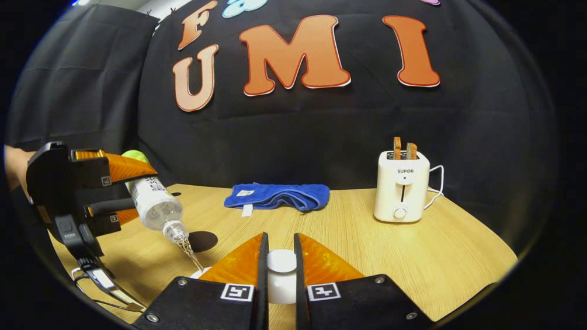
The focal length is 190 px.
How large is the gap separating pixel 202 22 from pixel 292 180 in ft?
3.096

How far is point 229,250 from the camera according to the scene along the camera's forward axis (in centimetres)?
30.8

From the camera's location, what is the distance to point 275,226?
0.402m

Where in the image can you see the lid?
(281, 262)

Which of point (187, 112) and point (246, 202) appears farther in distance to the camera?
point (187, 112)

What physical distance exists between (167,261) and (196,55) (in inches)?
33.82

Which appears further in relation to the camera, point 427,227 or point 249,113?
point 249,113

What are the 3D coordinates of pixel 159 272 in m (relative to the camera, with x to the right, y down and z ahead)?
(-0.227, 0.224, 0.208)

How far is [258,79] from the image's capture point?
1.763ft

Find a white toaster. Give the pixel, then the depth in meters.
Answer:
(402,186), 0.309 meters

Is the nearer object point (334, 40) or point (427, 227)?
point (427, 227)

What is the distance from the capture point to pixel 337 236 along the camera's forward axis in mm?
338

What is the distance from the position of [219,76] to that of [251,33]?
0.228 meters

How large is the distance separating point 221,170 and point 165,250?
436mm

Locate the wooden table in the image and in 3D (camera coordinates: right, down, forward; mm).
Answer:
[370,241], at (145, 162, 298)

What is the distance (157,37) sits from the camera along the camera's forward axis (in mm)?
673

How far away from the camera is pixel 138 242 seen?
0.285 metres

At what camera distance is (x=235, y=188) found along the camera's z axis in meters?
0.635

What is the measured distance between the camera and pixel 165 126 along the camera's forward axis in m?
0.708

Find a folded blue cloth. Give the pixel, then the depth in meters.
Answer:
(277, 196), 0.498 meters

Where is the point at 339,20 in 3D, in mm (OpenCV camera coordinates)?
(160, -509, 403)
